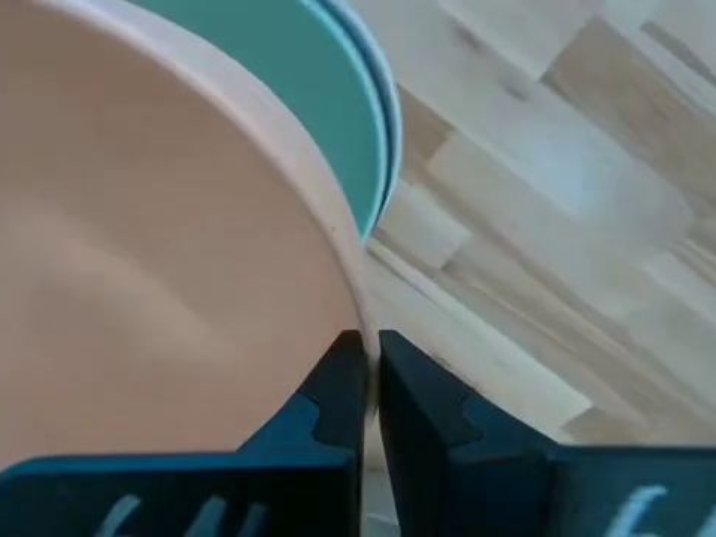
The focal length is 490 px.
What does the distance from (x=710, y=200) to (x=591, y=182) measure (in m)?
0.060

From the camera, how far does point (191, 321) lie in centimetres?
13.8

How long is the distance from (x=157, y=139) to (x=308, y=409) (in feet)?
0.239

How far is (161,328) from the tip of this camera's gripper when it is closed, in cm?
6.9

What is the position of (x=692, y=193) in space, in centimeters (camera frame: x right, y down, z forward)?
(18.0, -4.1, 27.1)

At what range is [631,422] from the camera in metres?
0.345

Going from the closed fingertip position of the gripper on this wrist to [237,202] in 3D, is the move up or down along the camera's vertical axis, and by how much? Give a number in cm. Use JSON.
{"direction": "up", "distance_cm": 3.4}

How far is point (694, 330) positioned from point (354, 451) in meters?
0.320

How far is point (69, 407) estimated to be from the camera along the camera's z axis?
0.141 metres

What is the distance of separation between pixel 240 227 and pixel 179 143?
0.076 ft

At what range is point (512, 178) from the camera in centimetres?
29.1

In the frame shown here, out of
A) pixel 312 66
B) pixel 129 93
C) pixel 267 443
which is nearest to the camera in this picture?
pixel 267 443

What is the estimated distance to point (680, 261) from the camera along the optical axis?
0.947 feet

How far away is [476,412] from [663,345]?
0.301 metres

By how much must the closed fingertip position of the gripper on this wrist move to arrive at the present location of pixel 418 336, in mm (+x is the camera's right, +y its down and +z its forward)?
(40, 31, 248)

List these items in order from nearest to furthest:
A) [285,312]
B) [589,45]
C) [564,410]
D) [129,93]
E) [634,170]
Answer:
[129,93] → [285,312] → [589,45] → [634,170] → [564,410]

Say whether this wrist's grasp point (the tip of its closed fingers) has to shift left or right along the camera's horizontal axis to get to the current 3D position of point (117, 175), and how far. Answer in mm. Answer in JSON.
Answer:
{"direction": "left", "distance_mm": 64}

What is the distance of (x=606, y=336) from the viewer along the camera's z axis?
321mm

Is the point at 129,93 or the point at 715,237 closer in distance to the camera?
the point at 129,93

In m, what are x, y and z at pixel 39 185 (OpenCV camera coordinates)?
(-0.085, -0.022, 0.123)

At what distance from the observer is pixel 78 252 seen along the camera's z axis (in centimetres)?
13.4

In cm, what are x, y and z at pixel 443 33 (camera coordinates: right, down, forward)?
(4.6, -12.7, 26.6)

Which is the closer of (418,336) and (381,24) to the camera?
(381,24)

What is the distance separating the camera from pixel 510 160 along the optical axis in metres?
0.287

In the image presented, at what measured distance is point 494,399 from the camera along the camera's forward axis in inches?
14.37

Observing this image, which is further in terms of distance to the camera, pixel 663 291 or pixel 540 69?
pixel 663 291

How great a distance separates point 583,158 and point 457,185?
70mm
